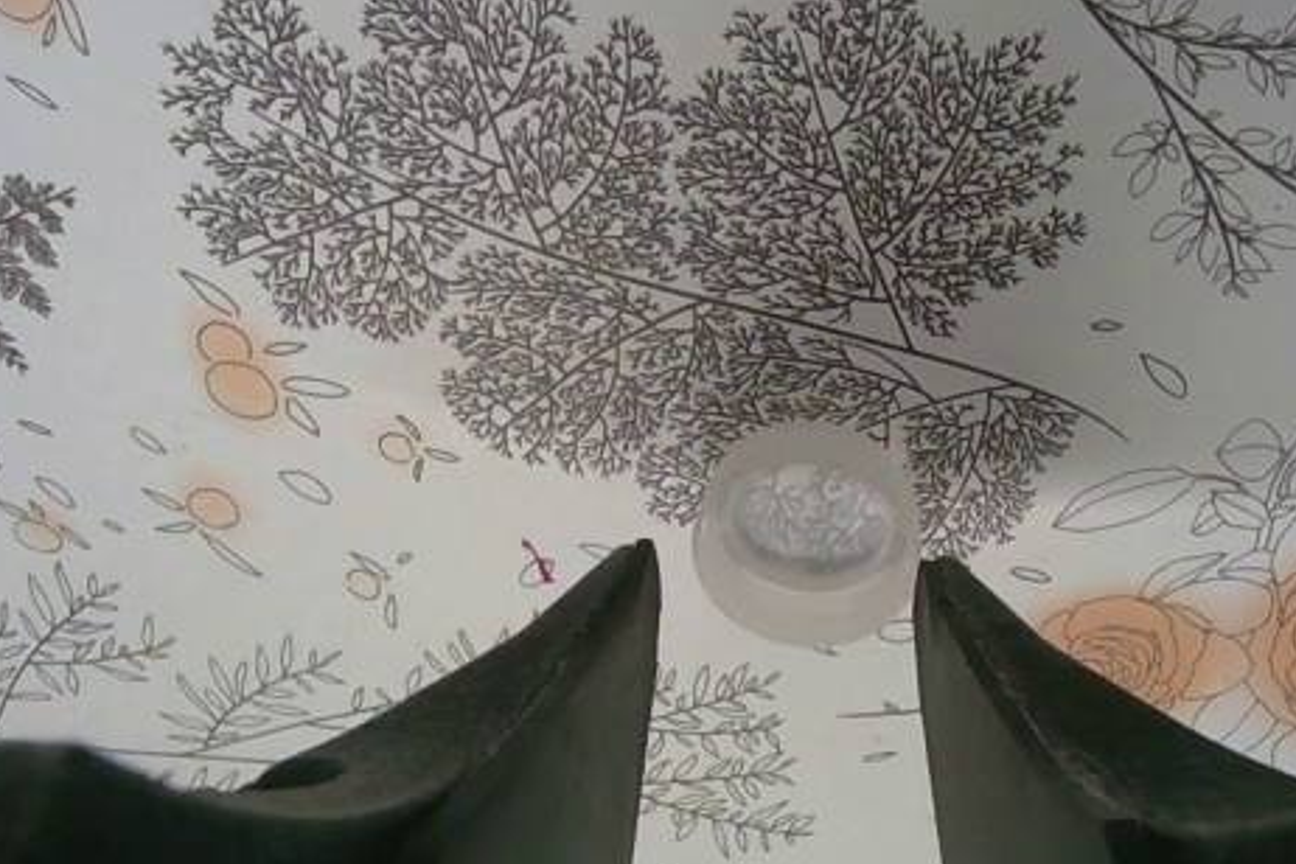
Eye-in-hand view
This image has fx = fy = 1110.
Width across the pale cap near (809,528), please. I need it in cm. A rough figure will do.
To fit around the pale cap near (809,528), the fingers should spread 3 cm.

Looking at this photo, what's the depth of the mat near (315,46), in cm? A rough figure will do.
From where the picture was taken, the mat near (315,46) is about 14 cm away.

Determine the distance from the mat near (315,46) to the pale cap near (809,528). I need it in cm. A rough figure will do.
A straight line from the mat near (315,46) to the pale cap near (809,528) would be 9 cm long.

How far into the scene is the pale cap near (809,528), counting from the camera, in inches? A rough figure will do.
The camera is separated from the pale cap near (809,528) by 7 in.

